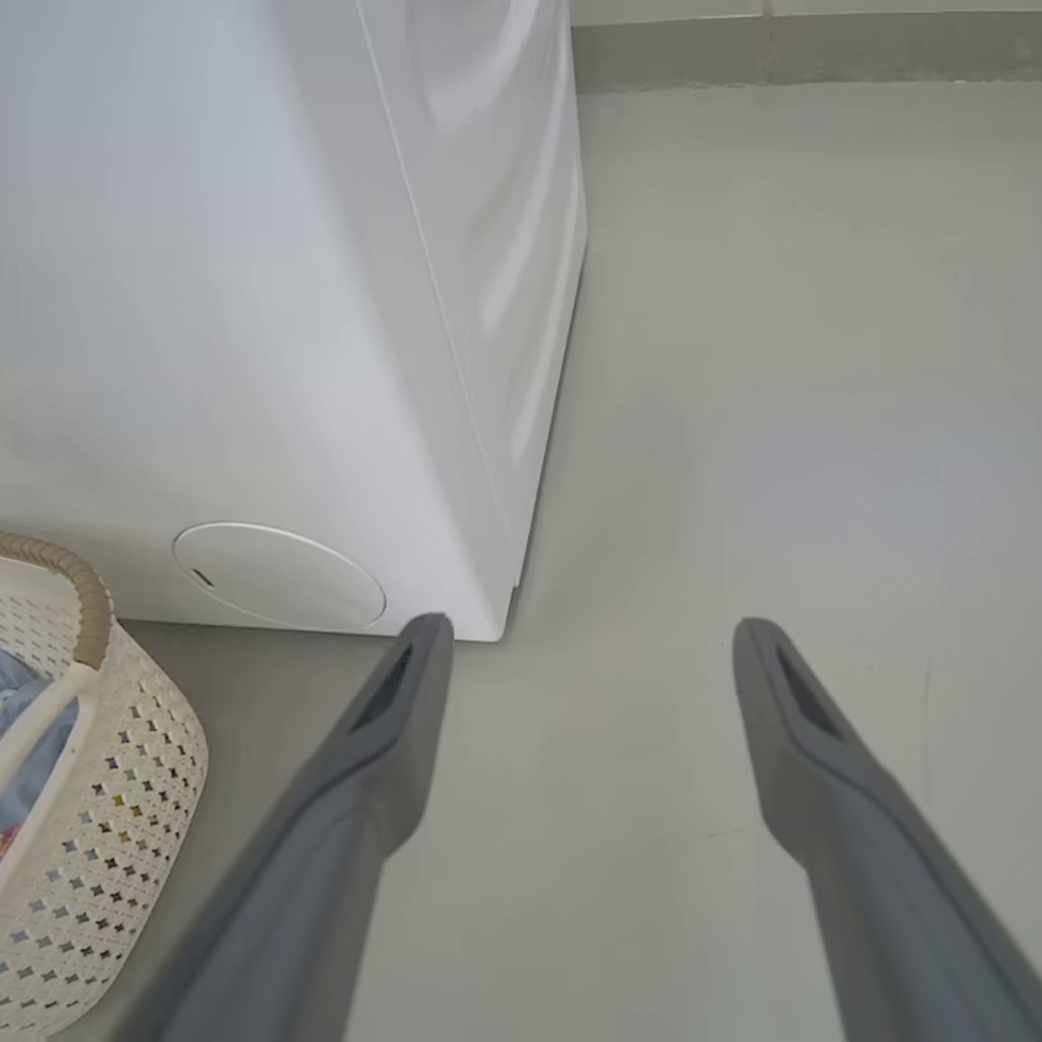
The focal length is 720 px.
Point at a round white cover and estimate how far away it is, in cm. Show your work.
Pixel: (280, 578)
Opposite edges: (173, 553), (387, 604)
Size in pixels = sqrt((387 - 173)^2 + (604 - 553)^2) = 220 px
True size ≈ 10.4 cm
Depth = focal length * true size / size in pixels = 720 * 10.4 / 220 = 34.0 cm
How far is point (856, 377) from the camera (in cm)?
50.5
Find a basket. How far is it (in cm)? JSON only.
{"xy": [107, 854], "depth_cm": 29.1}
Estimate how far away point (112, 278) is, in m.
0.209
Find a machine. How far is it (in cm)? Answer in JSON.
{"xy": [151, 291], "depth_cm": 21.1}
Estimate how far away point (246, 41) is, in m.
0.151
